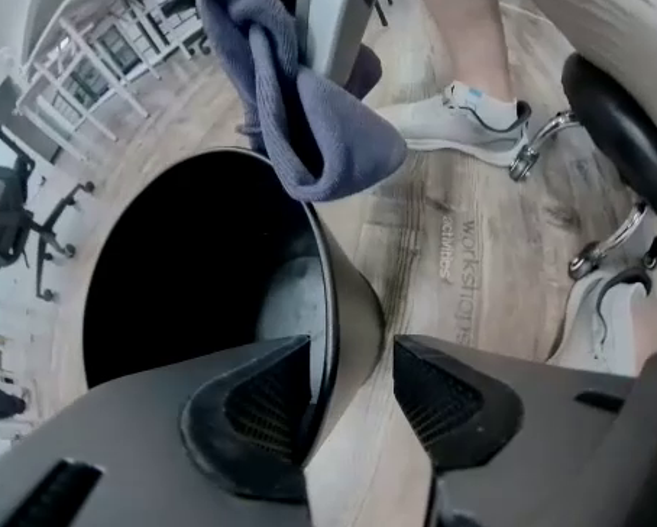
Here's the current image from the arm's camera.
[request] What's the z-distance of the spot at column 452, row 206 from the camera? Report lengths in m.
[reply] 0.323 m
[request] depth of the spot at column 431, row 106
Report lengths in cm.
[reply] 29.4 cm
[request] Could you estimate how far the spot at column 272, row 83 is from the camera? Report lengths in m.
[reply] 0.071 m
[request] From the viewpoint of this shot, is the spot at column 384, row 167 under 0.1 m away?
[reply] Yes
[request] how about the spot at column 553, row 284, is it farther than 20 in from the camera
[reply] No
